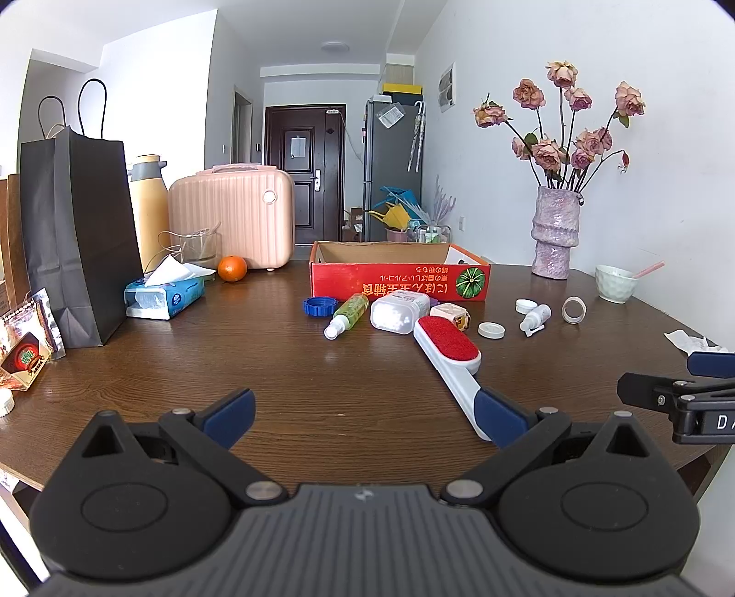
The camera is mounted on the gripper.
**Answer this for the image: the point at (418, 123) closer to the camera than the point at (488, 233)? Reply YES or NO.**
NO

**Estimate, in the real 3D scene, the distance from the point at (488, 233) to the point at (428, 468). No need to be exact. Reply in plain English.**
Taking depth into account, the point at (488, 233) and the point at (428, 468) are 1.7 metres apart.

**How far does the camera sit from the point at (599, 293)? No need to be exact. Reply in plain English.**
The point at (599, 293) has a depth from the camera of 0.7 metres.

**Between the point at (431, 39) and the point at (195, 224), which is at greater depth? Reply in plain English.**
In terms of distance to the camera, between the point at (431, 39) and the point at (195, 224) the larger belongs to the point at (431, 39).

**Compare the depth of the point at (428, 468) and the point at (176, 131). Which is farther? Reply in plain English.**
Comparing the point at (428, 468) with the point at (176, 131), the object at greater depth is the point at (176, 131).

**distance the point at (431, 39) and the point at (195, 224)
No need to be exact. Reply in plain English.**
The distance separating the point at (431, 39) and the point at (195, 224) is roughly 3.1 metres.

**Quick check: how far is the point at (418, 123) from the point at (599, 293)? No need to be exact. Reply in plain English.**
A string stretched from the point at (418, 123) to the point at (599, 293) would measure 2.9 metres.

